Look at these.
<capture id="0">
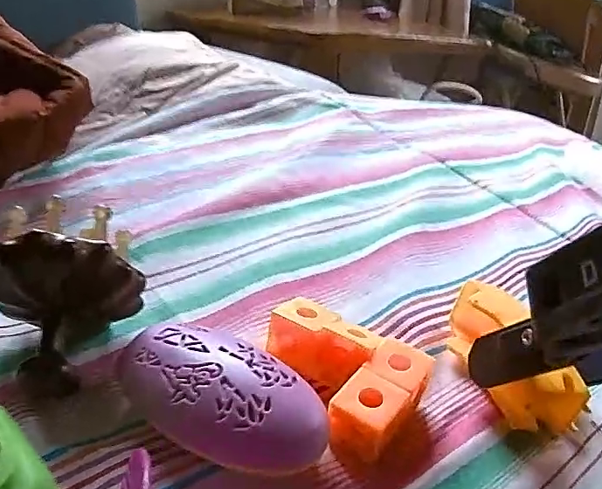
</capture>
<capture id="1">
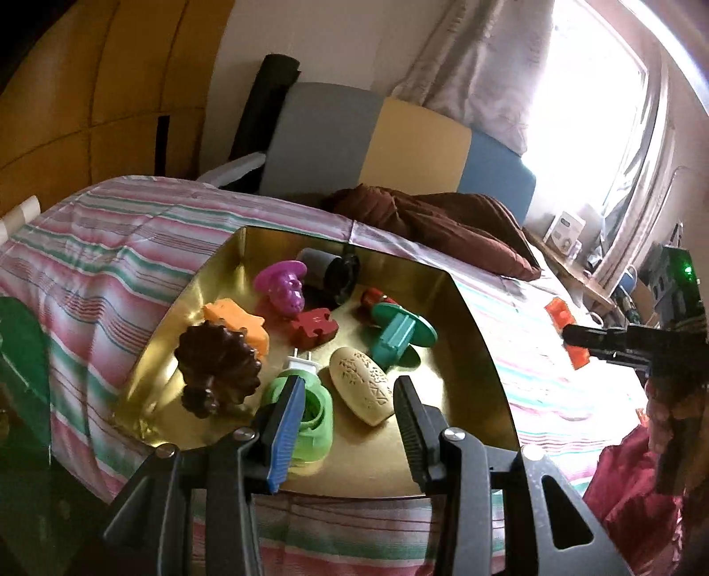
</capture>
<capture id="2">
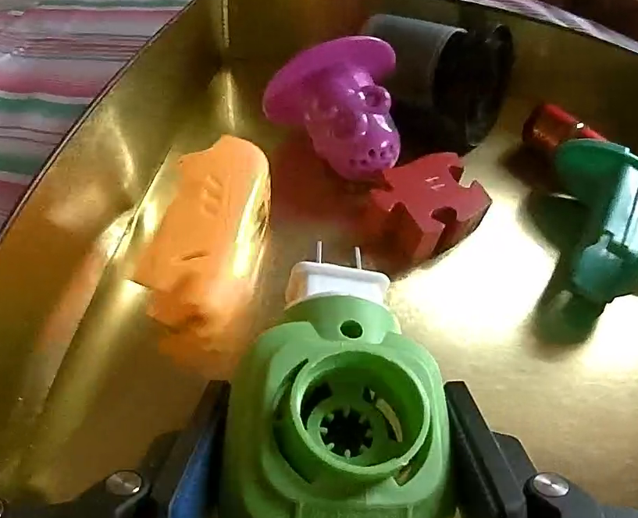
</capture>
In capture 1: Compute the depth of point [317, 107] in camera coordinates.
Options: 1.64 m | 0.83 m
0.83 m
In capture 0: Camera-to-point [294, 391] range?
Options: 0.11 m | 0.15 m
0.15 m
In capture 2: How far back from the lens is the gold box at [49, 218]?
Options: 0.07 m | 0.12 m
0.12 m
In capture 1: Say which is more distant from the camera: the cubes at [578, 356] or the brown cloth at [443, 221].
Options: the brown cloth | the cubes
the brown cloth
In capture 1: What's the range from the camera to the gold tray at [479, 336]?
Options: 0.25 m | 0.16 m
0.25 m
